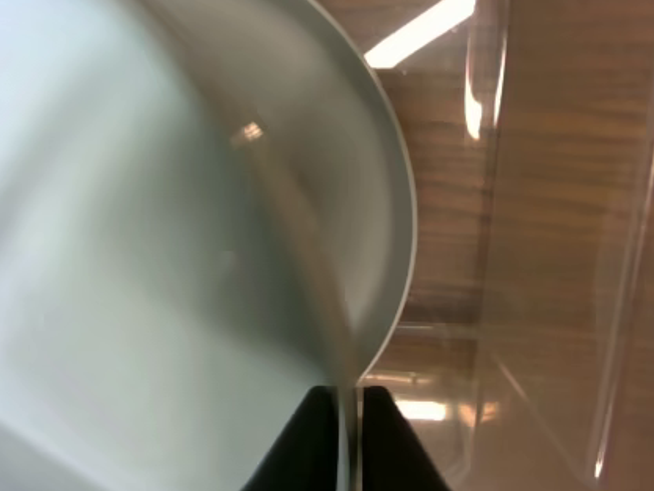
As far as I can tell, the point at (344, 283) is 19.3 centimeters from the camera.
For the point at (645, 323) versus the point at (618, 16), closer to the camera is the point at (618, 16).
Between the point at (475, 7) and the point at (518, 452), the greater distance from the camera belongs to the point at (518, 452).
The depth of the point at (364, 58) is 18.0 centimeters.
The distance from the camera to the point at (483, 201) is 19.1 centimeters.
The point at (364, 58) lies at a distance from the point at (483, 201) of about 6.9 centimeters.
The point at (618, 16) and the point at (344, 283) are 13.4 centimeters apart.
